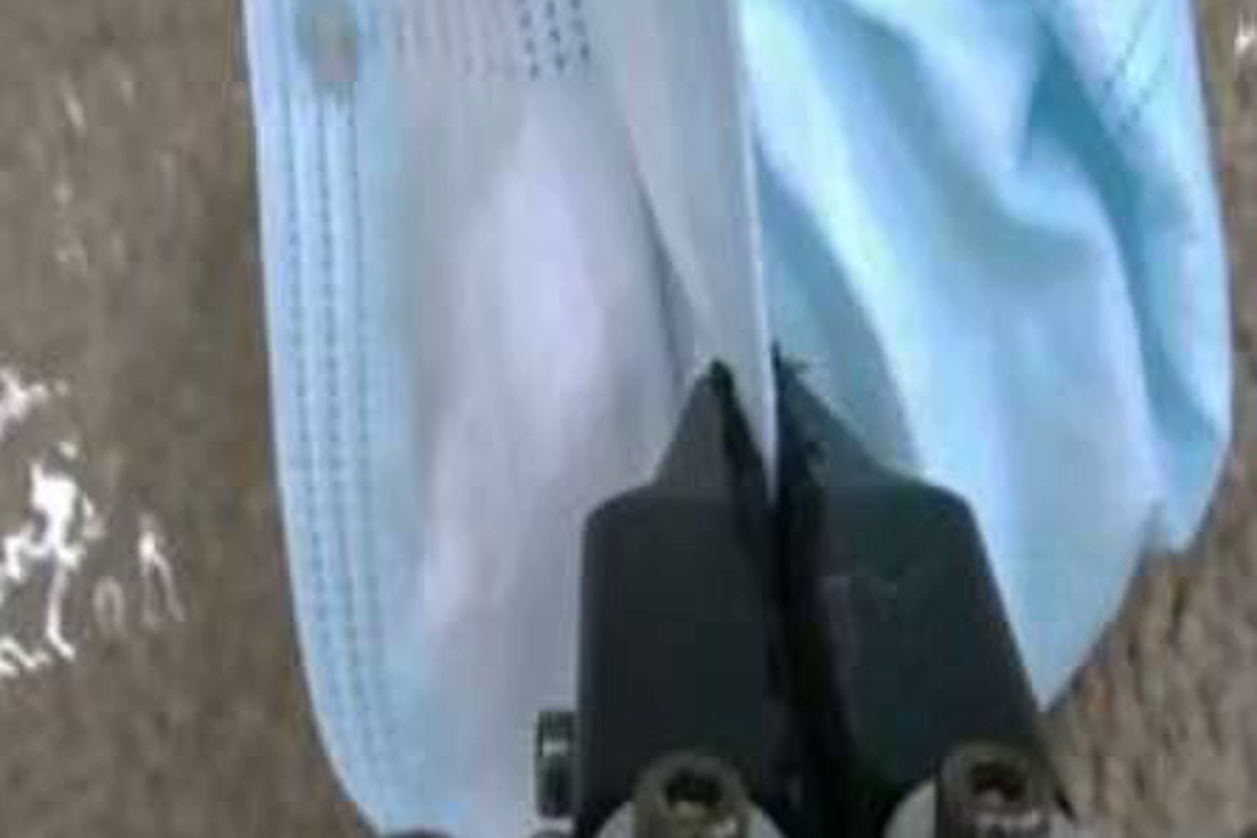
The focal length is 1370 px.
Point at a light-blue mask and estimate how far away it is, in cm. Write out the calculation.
Position in the image: (895, 136)
Endpoints: (263, 175), (1203, 108)
Apparent size = sqrt((1203 - 263)^2 + (175 - 108)^2) = 942 px
Physical size ≈ 9.7 cm
Distance = focal length * physical size / apparent size = 1370 * 9.7 / 942 = 14.1 cm
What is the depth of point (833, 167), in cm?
14.1
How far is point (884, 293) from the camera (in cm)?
14.2
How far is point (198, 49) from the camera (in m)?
0.147
